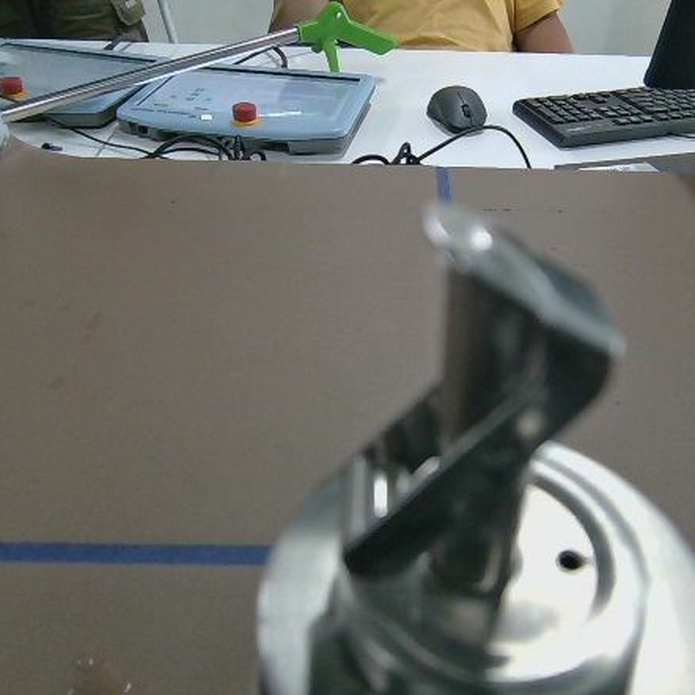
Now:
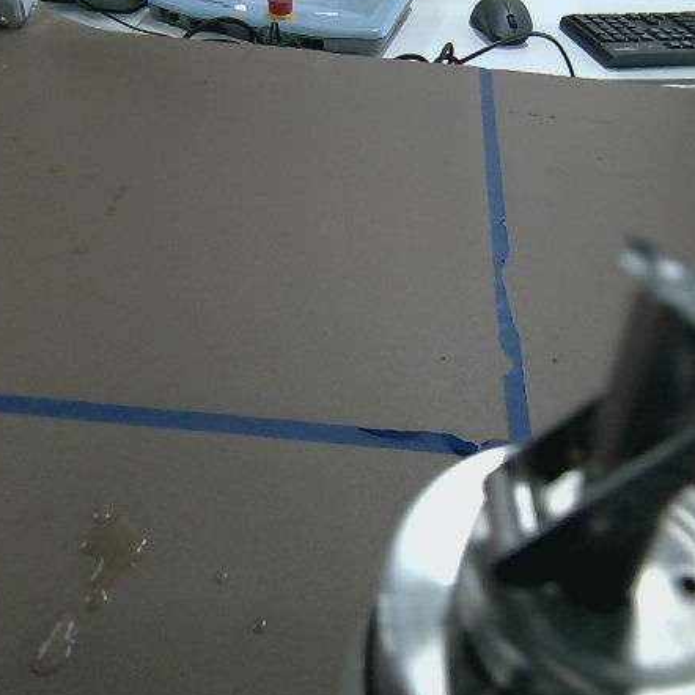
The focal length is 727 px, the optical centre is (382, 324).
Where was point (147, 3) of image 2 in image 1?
[116, 118]
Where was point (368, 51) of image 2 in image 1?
[331, 149]
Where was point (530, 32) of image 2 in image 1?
[484, 122]
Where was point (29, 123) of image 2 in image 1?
[4, 256]
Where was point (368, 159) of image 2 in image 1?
[334, 267]
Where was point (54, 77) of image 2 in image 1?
[27, 208]
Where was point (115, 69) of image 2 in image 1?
[86, 195]
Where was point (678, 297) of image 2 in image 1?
moved
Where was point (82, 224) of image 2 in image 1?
[58, 356]
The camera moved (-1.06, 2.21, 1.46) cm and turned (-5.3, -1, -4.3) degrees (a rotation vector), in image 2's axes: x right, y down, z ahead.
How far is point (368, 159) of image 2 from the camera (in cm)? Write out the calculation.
Match in image 1: (334, 267)
Lens distortion: small
Corrected for the turn = (334, 267) rotated by (5.3, 1, 4.3) degrees = (353, 196)
Parallax in y = 196 - 159 = 37 px
Pixels from centre = 196 - 324 = -128 px
Depth = (focal length * move down - pixels from centre * move ahead) / parallax = (727 * 2.21 - (-128) * 1.46) / 37 = (1606.67 - (-186.88)) / 37 = 1793.55 / 37 = 48.5 cm
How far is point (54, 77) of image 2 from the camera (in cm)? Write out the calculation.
Match in image 1: (27, 208)
Lens distortion: small
Corrected for the turn = (27, 208) rotated by (5.3, 1, 4.3) degrees = (48, 113)
Parallax in y = 113 - 77 = 36 px
Pixels from centre = 113 - 324 = -211 px
Depth = (focal length * move down - pixels from centre * move ahead) / parallax = (727 * 2.21 - (-211) * 1.46) / 36 = (1606.67 - (-308.06)) / 36 = 1914.73 / 36 = 53.2 cm
